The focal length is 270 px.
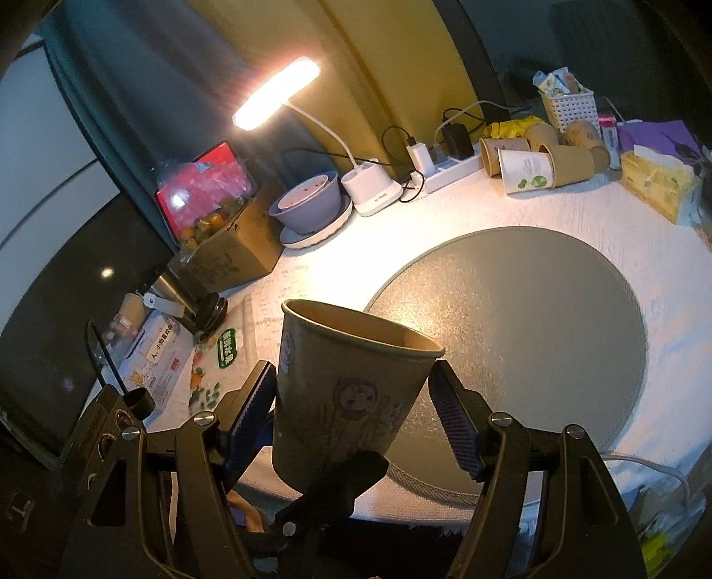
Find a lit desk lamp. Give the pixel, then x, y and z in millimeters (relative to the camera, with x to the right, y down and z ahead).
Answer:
(276, 93), at (-114, -297, 322)

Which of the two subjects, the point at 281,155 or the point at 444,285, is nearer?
the point at 444,285

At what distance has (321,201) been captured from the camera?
50.2 cm

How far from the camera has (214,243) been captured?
1.617 ft

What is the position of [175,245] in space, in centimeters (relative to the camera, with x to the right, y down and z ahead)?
(-45.9, -11.9, 59.9)

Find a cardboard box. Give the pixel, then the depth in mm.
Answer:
[227,249], 502 mm

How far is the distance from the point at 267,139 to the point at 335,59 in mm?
247

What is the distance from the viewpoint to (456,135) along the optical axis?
16.86 inches

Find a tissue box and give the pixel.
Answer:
[654,186]

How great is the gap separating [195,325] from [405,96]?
621 mm

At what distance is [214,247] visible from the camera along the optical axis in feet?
1.642

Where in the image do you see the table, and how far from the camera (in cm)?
(490, 209), 36.3 cm

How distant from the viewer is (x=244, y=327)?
45.2 cm

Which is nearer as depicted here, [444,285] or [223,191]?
[444,285]

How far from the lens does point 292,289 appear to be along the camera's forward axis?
1.526 feet

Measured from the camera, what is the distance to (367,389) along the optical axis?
3.50 inches

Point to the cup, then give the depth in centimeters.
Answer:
(343,397), 8.9 centimeters

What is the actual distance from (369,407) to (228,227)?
1.555 feet

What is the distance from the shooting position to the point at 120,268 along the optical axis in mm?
499

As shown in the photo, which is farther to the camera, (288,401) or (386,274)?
(386,274)

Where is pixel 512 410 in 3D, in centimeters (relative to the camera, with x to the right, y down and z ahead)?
(12.6, 9.3, 17.3)

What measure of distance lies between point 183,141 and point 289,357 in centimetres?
71.1

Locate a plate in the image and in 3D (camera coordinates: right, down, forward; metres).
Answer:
(321, 235), at (-0.059, -0.107, 0.521)
